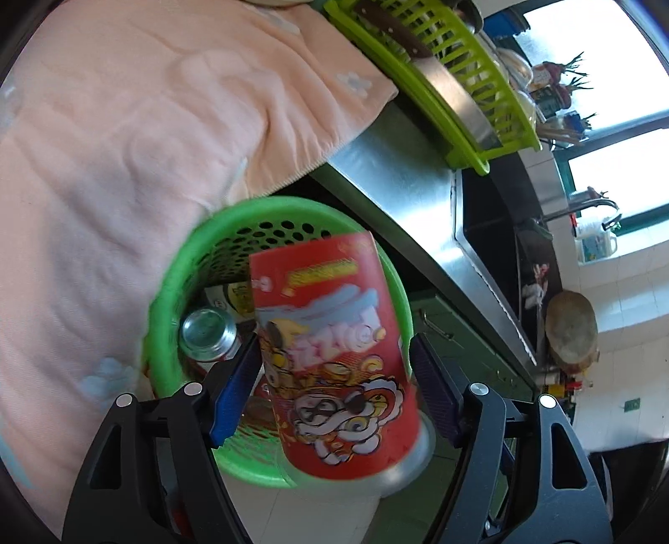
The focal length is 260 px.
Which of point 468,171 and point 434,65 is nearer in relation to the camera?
point 434,65

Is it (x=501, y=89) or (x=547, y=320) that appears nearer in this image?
(x=501, y=89)

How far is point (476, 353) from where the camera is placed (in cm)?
55.3

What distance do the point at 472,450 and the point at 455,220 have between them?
380 millimetres

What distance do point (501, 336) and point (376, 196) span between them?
40.7cm

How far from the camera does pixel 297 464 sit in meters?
0.09

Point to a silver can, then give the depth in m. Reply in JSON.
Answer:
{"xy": [207, 335], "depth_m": 0.229}

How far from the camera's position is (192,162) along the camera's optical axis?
13.8 centimetres

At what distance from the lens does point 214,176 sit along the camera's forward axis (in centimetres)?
14.9

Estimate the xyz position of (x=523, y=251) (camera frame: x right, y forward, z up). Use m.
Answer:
(0.701, 0.785, 0.069)

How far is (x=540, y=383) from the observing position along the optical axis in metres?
0.83

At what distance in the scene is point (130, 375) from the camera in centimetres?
10.9

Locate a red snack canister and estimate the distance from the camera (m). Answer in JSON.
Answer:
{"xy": [335, 356], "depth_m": 0.088}

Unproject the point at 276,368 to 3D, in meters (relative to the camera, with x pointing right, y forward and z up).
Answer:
(-0.023, 0.092, -0.038)

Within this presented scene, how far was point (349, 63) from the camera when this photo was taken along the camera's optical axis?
0.25 meters

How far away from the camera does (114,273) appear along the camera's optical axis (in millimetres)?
100

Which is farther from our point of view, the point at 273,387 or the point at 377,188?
the point at 377,188

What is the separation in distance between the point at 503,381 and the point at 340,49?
104.4 cm

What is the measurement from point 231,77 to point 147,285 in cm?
17.8
